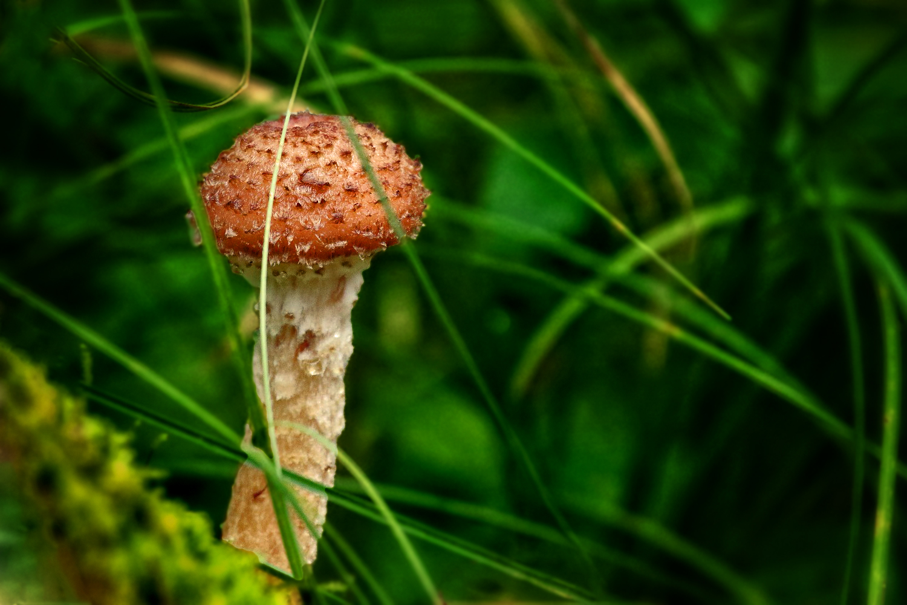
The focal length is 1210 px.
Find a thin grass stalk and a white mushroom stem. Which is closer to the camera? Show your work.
Thin grass stalk: pixel (533, 161), depth ≈ 24.6 cm
White mushroom stem: pixel (299, 395), depth ≈ 22.1 cm
Depths: 22.1 < 24.6
Answer: white mushroom stem
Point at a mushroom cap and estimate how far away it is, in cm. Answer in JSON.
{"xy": [310, 192], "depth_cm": 19.8}
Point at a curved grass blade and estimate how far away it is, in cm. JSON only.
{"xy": [435, 299], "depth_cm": 22.2}
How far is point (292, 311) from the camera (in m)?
0.214
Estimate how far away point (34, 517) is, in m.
0.185
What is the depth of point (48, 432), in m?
0.189
